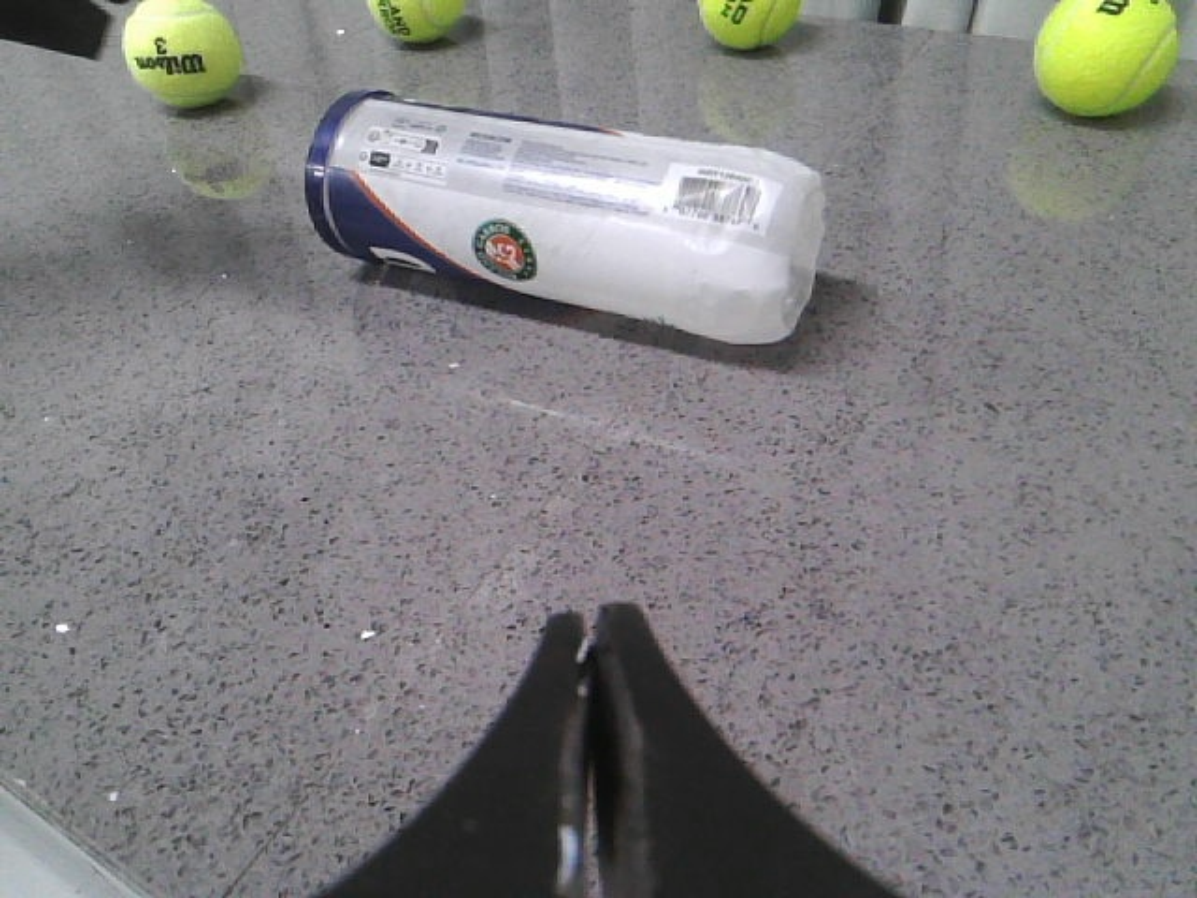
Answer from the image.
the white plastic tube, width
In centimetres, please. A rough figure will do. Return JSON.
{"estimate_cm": 7}
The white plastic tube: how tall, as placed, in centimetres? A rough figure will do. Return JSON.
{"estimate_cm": 7}
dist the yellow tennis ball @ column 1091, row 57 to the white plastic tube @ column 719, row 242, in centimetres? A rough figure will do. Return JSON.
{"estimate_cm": 28}
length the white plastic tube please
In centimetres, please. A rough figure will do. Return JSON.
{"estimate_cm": 22}
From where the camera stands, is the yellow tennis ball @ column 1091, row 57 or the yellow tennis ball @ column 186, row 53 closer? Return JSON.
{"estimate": "yellow tennis ball @ column 1091, row 57"}
